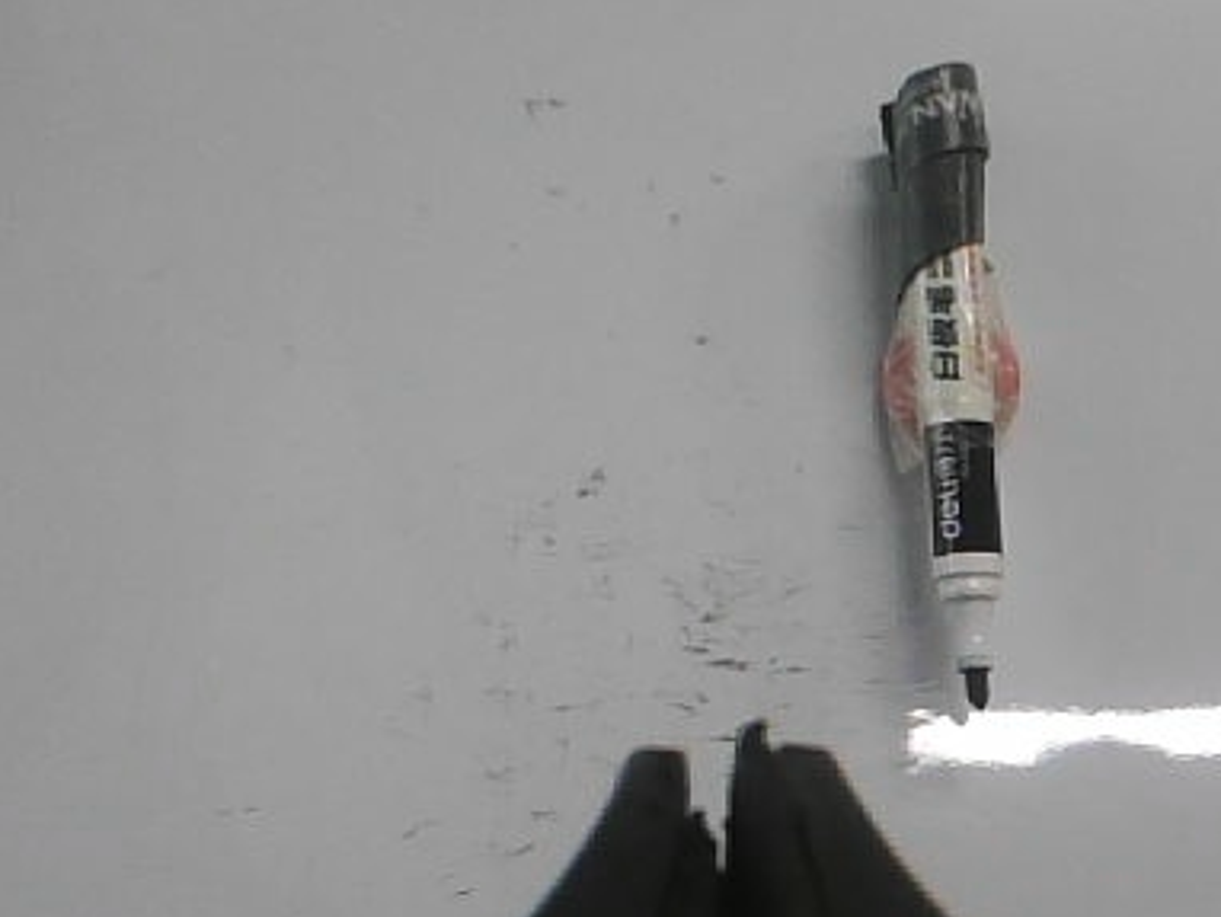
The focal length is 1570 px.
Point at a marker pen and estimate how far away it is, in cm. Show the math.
Pixel: (954, 413)
Edge pixels: (950, 62), (950, 650)
Size in the image = 650 - 62 = 588 px
True size ~ 12.5 cm
Distance from the camera = focal length * true size / size in the image = 1570 * 12.5 / 588 = 33.4 cm
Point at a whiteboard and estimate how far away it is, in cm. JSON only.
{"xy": [132, 289], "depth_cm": 36.3}
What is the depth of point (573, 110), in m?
0.37
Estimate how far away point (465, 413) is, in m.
0.35
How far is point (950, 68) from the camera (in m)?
0.34
